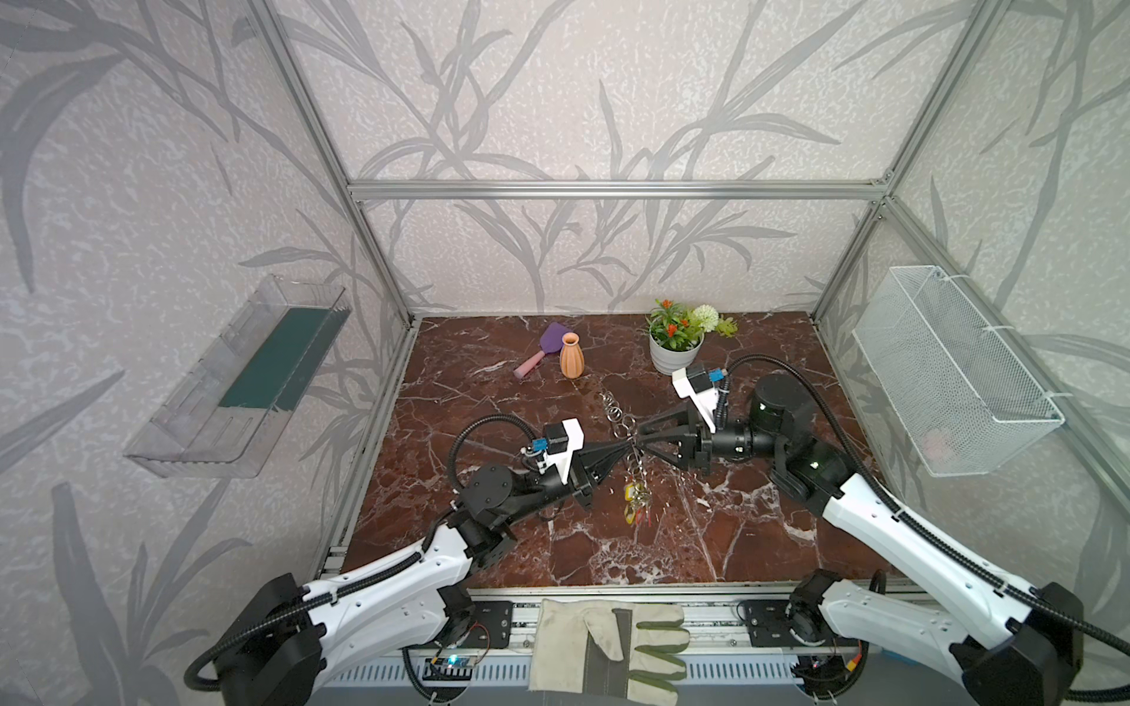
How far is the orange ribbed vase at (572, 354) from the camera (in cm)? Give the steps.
Real span ~ 12.7 cm
Opposite edges: (572, 329), (572, 379)
Span in the image = 379 - 329 = 50 px
Focal length ~ 430 px
Depth = focal length * real span / span in the image = 430 * 12.7 / 50 = 109.2 cm
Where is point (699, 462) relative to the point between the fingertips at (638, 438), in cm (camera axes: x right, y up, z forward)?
7.6, -2.2, -4.8
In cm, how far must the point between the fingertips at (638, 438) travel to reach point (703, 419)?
10.1
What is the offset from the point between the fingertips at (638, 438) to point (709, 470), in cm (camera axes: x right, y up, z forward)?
8.9, -3.3, -4.9
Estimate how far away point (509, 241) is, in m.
1.084
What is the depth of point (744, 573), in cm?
80.8
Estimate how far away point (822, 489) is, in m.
0.512
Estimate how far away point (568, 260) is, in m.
1.133
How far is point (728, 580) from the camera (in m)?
0.797
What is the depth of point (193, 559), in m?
0.619
